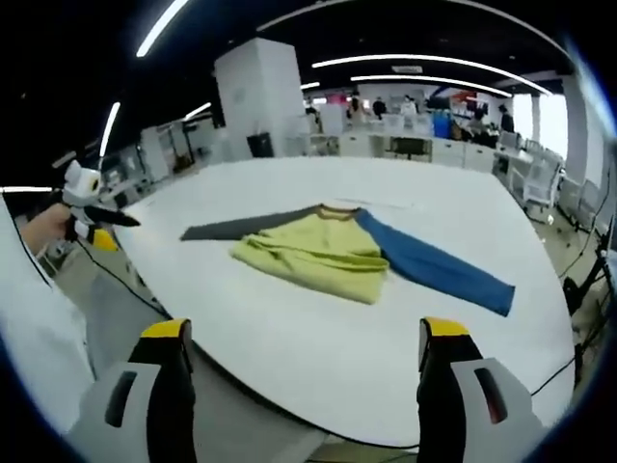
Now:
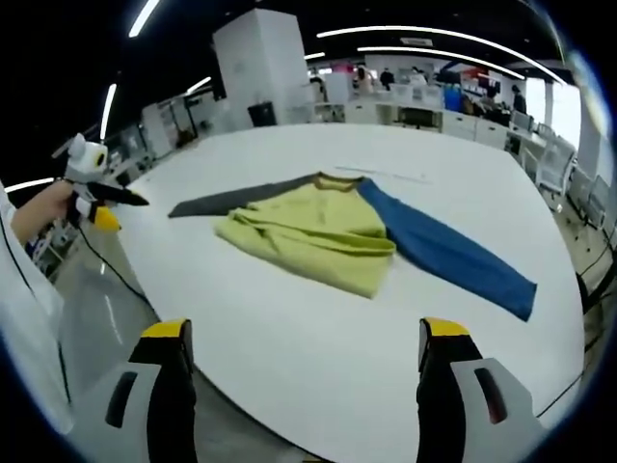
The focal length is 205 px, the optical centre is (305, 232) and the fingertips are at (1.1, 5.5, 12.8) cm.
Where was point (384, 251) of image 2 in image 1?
[379, 267]
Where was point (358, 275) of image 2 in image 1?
[358, 286]
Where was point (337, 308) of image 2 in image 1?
[343, 312]
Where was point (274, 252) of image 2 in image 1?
[287, 270]
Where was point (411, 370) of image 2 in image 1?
[411, 369]
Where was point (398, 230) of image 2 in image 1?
[391, 250]
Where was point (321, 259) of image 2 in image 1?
[326, 275]
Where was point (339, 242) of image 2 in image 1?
[341, 261]
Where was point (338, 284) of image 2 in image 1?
[341, 294]
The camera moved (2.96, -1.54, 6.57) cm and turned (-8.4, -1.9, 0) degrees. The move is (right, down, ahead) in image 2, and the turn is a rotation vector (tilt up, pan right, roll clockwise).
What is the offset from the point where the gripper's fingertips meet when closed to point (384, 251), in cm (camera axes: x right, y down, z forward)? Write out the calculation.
Same point in image 1: (379, 267)
Lens distortion: too large to triangulate
Estimated depth ≈ 28.3 cm
Right of the camera ≈ 11.7 cm
Down from the camera ≈ 2.8 cm
From the fingertips = (right, down, depth) - fingertips = (11.7, 2.8, 28.3) - (1.1, 5.5, 12.8) = (10.6, -2.7, 15.5) cm
Between the fingers? no
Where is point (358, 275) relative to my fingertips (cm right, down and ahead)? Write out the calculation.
Same point in image 1: (358, 286)
Lens distortion: too large to triangulate
Estimated depth ≈ 27.5 cm
Right of the camera ≈ 7.4 cm
Down from the camera ≈ 6.1 cm
From the fingertips = (right, down, depth) - fingertips = (7.4, 6.1, 27.5) - (1.1, 5.5, 12.8) = (6.3, 0.6, 14.7) cm
Between the fingers? no
